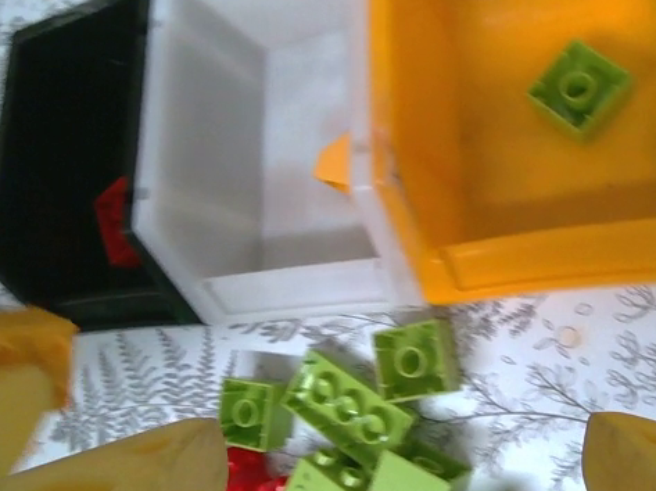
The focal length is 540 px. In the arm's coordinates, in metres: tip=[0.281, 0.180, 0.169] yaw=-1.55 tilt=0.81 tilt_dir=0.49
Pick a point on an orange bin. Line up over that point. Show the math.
Orange bin: pixel (560, 257)
Spot straight below the gripper: (558, 402)
Error right in the image ≈ 0.013 m
Error up in the image ≈ 0.054 m
Image right, in the arm's axes = (cos(yaw), sin(yaw)) = (cos(-1.55), sin(-1.55)) = (0.021, -1.000)
Image up, in the arm's axes = (-sin(yaw), cos(yaw)) = (1.000, 0.021)
Move = error right × image right + error up × image up = 0.013 × (0.021, -1.000) + 0.054 × (1.000, 0.021) = (0.054, -0.012) m
New position = tip + move = (0.281, 0.180) + (0.054, -0.012) = (0.335, 0.168) m
Length of the move = √(0.054² + (-0.012)²) = 0.055 m
Already lined up (within 0.02 m)? 0.055 ≥ 0.02, so no
